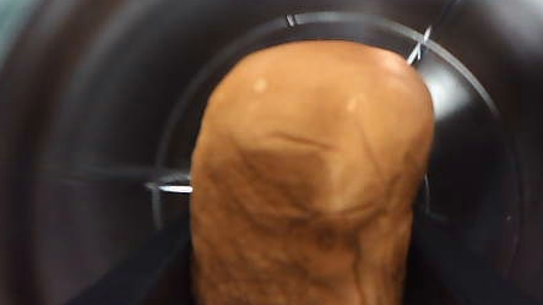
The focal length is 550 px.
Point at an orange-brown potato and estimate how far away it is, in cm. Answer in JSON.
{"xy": [309, 205], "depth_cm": 9.0}
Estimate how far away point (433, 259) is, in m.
0.09
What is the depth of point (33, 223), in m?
0.14
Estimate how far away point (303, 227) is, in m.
0.09
